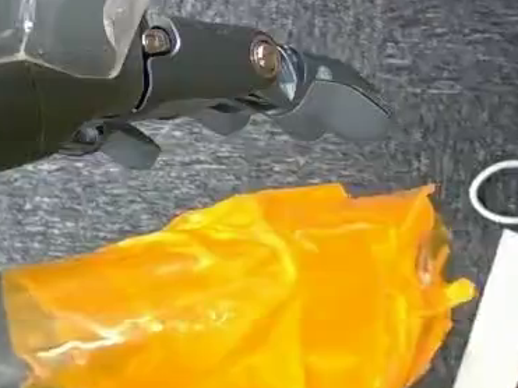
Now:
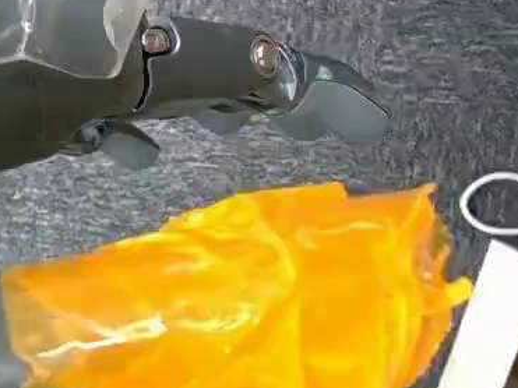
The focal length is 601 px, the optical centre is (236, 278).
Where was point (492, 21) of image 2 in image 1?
[493, 9]
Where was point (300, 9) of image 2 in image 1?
[300, 6]
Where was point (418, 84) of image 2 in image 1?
[421, 75]
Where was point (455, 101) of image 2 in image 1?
[460, 90]
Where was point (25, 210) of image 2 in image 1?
[37, 219]
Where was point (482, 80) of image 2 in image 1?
[486, 68]
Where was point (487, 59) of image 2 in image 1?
[491, 47]
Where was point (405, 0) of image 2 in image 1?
out of view
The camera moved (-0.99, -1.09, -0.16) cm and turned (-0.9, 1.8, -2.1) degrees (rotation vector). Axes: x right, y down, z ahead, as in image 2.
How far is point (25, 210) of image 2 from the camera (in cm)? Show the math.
Same point in image 1: (37, 219)
Lens distortion: small
With the camera's turn undone = (37, 219) rotated by (0.9, -1.8, 2.1) degrees = (18, 201)
Disparity in y = 201 - 210 = -9 px, too small to triangulate
Depth ≈ 76.6 cm
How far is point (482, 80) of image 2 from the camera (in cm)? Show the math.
Same point in image 1: (486, 68)
Lens distortion: small
With the camera's turn undone = (486, 68) rotated by (0.9, -1.8, 2.1) degrees = (473, 69)
Disparity in y = 69 - 80 = -11 px
Pixels from centre = 69 - 278 = -209 px
Depth = (focal length × move down - pixels from centre × move ahead) / disparity = (601 × (-1.09) - (-209) × (-0.16)) / (-11) = (-655.09 - 33.44) / (-11) = -688.53 / (-11) = 62.6 cm
